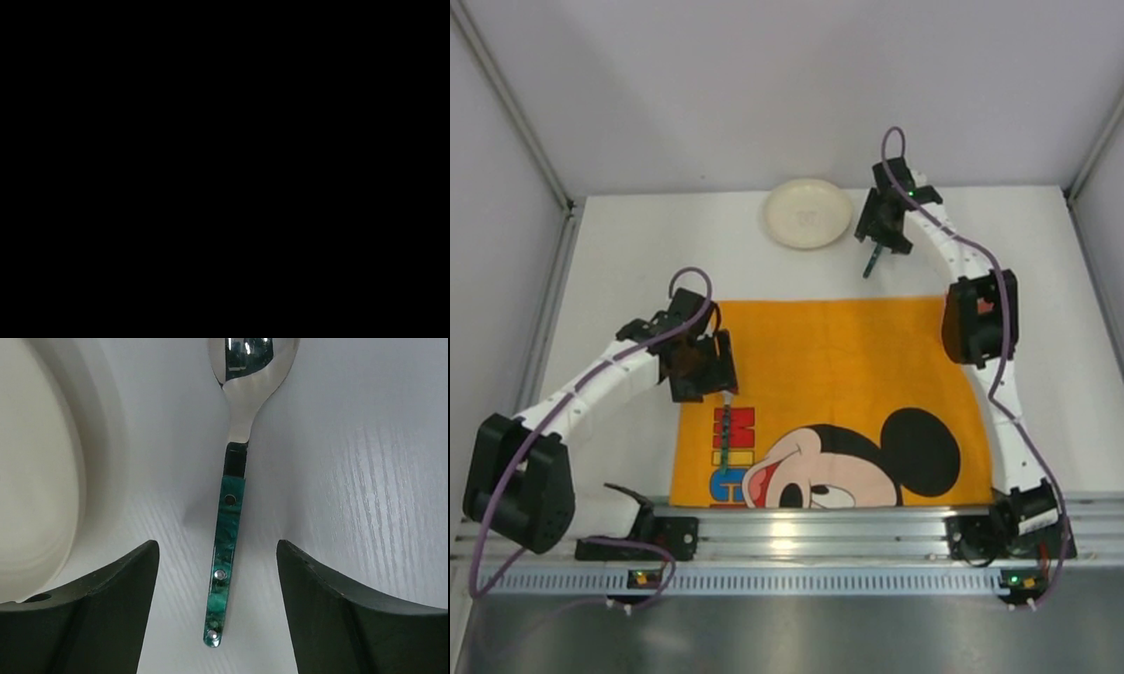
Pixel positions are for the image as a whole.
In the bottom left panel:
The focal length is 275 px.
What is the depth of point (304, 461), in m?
0.14
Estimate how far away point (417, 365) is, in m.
0.12
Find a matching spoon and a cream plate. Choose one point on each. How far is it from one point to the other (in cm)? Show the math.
Matching spoon: pixel (230, 514), depth ≈ 14.8 cm
Cream plate: pixel (42, 464), depth ≈ 16.7 cm
Offset across the image ≈ 11.9 cm
Depth offset = 16.7 - 14.8 = 1.9 cm
Distance = sqrt(offset across the image^2 + depth offset^2) = sqrt(11.9^2 + 1.9^2) = 12.1 cm
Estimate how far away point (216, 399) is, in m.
0.14
